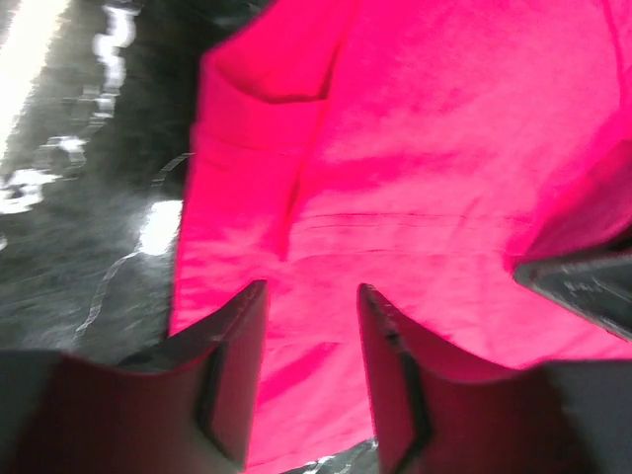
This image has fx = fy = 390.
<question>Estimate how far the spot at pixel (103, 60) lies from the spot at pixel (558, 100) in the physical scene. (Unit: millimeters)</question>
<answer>233</answer>
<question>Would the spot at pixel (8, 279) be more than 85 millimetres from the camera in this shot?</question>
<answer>yes</answer>
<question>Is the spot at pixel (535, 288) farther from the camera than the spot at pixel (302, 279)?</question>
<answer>yes</answer>
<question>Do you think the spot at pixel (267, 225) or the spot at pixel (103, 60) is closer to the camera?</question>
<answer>spot at pixel (103, 60)</answer>
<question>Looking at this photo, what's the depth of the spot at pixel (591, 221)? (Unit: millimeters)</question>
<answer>290</answer>
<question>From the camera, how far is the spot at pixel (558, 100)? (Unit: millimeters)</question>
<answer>221</answer>
